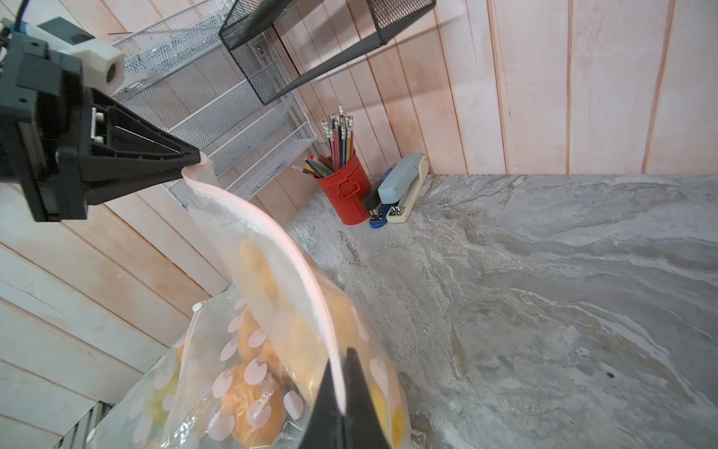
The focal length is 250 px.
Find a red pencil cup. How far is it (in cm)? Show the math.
Location: (347, 184)
Endpoints: (338, 170), (367, 218)
Size in the image = √((367 − 338)² + (218 − 170)²) = 56 px
True size ≈ 11.2 cm
Depth = focal length × true size ÷ size in the image = 250 × 11.2 ÷ 56 = 50.0 cm
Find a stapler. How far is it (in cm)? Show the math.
Location: (400, 189)
Endpoints: (386, 219), (415, 154)
Size in the image = √((415 − 386)² + (219 − 154)²) = 71 px
True size ≈ 13.7 cm
Depth = focal length × true size ÷ size in the image = 250 × 13.7 ÷ 71 = 48.2 cm
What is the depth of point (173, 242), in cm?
58.7
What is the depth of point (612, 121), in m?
0.30
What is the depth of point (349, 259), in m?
0.46
